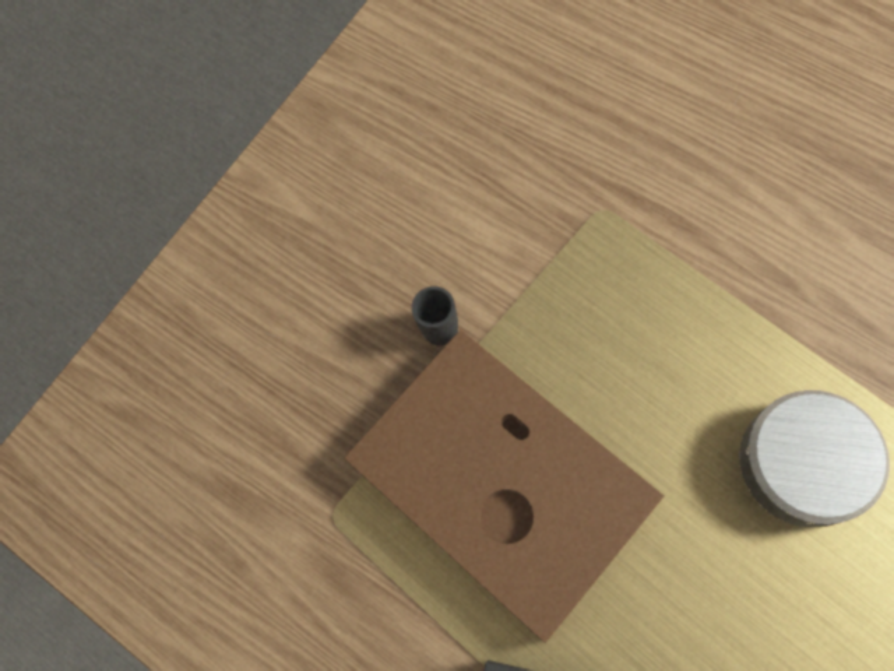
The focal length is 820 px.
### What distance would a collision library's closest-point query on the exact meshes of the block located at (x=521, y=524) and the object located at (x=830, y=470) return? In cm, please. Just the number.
5.7

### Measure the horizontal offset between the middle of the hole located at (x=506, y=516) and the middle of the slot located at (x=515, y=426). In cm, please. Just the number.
5.9

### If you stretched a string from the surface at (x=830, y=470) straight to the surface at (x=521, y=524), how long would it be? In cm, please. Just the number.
19.5

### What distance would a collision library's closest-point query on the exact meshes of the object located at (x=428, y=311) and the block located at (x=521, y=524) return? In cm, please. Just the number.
0.5

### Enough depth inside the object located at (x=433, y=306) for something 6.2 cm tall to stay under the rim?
No.

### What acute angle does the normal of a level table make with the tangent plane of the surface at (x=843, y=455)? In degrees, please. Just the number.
90

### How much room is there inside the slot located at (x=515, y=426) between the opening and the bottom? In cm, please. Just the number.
1.5

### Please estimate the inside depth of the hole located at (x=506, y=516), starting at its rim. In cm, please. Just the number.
1.2

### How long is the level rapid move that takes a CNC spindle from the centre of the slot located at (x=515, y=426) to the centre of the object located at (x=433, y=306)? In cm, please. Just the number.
9.7

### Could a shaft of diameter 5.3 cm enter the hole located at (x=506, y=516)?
No.

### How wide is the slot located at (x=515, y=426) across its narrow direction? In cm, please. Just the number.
1.1

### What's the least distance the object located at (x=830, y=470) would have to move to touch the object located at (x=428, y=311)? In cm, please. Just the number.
20.7

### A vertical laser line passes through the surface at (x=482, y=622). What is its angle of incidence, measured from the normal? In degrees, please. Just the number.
0

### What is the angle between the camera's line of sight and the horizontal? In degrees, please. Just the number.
71

